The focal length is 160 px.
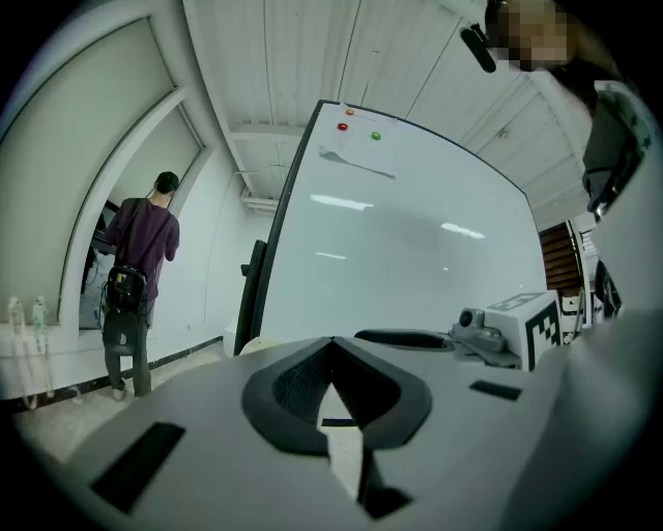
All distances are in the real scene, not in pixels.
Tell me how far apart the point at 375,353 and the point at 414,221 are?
0.283 m

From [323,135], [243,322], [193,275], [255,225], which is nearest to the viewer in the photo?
[243,322]

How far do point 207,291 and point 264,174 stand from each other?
58.33 inches

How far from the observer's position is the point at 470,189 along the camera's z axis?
27.1 cm

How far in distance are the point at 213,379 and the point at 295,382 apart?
39 mm

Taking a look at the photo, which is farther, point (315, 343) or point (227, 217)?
point (227, 217)

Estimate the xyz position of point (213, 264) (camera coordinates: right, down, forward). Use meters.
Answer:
(-1.380, 0.001, 1.579)

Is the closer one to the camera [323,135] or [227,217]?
[323,135]

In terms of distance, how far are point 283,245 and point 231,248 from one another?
79.74 inches

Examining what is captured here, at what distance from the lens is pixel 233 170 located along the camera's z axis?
144.0 centimetres

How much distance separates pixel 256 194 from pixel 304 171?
1.944 metres

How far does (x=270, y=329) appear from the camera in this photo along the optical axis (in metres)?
0.236

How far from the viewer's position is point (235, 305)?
206.3 centimetres

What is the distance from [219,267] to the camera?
5.505ft

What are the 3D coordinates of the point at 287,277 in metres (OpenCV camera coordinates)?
(-0.074, 0.021, 0.256)

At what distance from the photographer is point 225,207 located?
1532 mm

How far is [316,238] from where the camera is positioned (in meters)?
0.276

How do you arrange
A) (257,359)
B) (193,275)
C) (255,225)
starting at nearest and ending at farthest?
(257,359) → (193,275) → (255,225)

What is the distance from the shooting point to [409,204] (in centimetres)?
29.0

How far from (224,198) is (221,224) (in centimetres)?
29.7

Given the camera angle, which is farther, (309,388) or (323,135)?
(323,135)

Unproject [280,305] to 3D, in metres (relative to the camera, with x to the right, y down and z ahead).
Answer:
(-0.085, 0.067, 0.247)

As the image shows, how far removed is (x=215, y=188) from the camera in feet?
4.259
